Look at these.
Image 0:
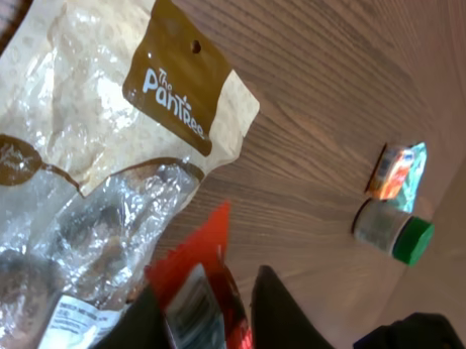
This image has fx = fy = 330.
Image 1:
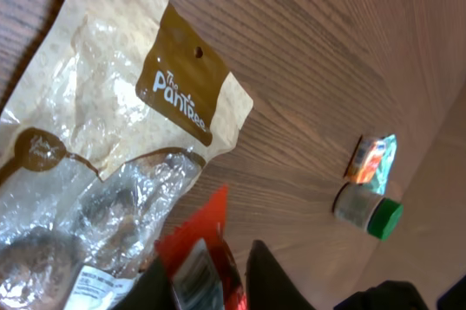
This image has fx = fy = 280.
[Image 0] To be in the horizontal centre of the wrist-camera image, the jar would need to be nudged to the left.
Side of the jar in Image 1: right.
